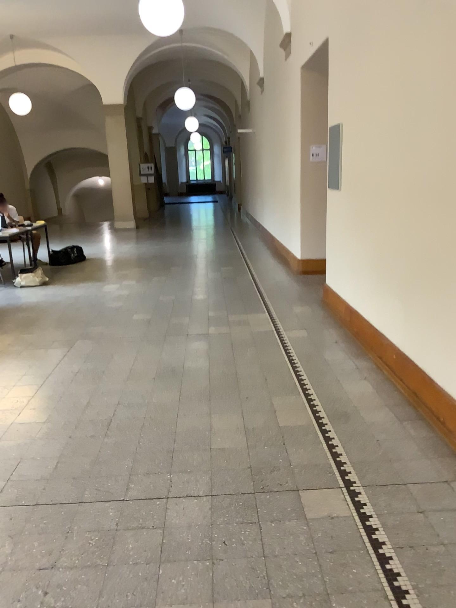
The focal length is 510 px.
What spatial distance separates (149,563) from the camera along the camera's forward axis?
1.93 metres

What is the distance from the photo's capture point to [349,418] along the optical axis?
118 inches

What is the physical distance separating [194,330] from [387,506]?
282cm

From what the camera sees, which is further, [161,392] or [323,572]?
[161,392]

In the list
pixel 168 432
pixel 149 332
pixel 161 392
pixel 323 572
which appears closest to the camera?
pixel 323 572

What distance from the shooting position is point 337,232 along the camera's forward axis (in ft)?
16.4

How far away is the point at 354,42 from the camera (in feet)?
13.5

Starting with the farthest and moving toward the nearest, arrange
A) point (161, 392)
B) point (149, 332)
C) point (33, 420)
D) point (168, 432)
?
point (149, 332) > point (161, 392) > point (33, 420) > point (168, 432)

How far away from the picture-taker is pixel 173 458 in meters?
2.64

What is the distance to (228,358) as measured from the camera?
159 inches

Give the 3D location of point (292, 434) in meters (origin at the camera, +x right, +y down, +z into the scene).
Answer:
(0.37, 0.77, 2.84)

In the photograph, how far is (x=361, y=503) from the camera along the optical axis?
2217 mm

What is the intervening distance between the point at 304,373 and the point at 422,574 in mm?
1919

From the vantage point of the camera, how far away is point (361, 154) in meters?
4.08

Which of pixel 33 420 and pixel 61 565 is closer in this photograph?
pixel 61 565

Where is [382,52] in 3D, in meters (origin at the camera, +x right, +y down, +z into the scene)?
(1.06, -1.67, 3.44)

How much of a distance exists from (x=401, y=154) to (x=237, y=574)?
260 cm

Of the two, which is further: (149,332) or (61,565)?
(149,332)

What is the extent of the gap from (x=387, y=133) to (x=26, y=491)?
307 cm

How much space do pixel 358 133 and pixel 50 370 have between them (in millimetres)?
3087

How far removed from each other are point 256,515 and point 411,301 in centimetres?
174

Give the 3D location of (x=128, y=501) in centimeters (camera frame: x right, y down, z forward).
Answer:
(-45, 93, 231)

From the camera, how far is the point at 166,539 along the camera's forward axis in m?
2.06
